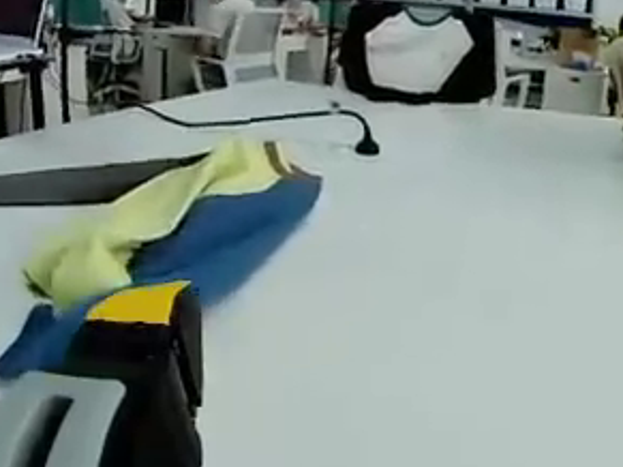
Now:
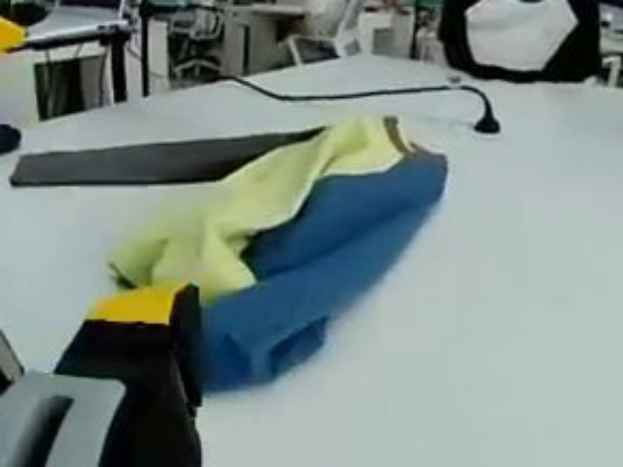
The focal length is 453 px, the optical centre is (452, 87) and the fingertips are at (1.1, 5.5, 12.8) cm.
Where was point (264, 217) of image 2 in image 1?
[146, 232]
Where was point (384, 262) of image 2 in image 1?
[240, 276]
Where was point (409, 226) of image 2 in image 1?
[272, 241]
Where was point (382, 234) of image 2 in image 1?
[240, 249]
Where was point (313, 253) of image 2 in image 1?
[184, 263]
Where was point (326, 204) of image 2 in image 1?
[200, 221]
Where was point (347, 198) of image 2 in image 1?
[218, 216]
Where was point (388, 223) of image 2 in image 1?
[248, 239]
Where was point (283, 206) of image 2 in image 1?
[164, 223]
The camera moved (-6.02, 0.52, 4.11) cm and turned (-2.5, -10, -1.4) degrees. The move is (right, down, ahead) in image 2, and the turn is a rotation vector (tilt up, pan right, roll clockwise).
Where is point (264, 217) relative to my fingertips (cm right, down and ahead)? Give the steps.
Same point in image 1: (146, 232)
Lens distortion: too large to triangulate
Estimated depth ≈ 29.0 cm
Right of the camera ≈ -13.2 cm
Down from the camera ≈ 9.1 cm
From the fingertips = (right, down, depth) - fingertips = (-13.2, 9.1, 29.0) - (1.1, 5.5, 12.8) = (-14.3, 3.6, 16.2) cm
Is that point where the fingertips would close? no
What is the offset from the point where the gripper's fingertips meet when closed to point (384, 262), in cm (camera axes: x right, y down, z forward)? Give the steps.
Same point in image 1: (240, 276)
Lens distortion: too large to triangulate
Estimated depth ≈ 28.8 cm
Right of the camera ≈ -4.6 cm
Down from the camera ≈ 11.8 cm
From the fingertips = (right, down, depth) - fingertips = (-4.6, 11.8, 28.8) - (1.1, 5.5, 12.8) = (-5.7, 6.3, 16.0) cm
Is that point where the fingertips would close? no
